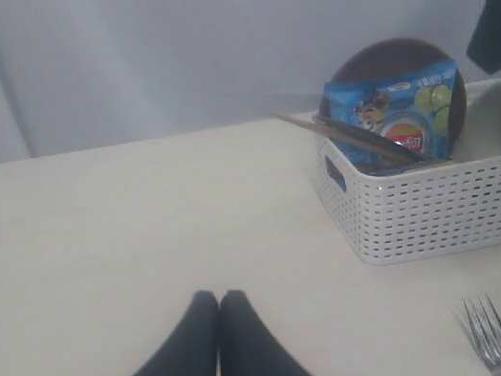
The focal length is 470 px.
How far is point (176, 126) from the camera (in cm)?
84.6
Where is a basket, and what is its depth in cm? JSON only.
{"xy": [467, 206], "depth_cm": 37.3}
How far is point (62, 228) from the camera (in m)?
0.504
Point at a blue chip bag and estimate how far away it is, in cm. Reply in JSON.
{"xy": [402, 107], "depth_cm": 41.0}
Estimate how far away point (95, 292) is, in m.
0.413
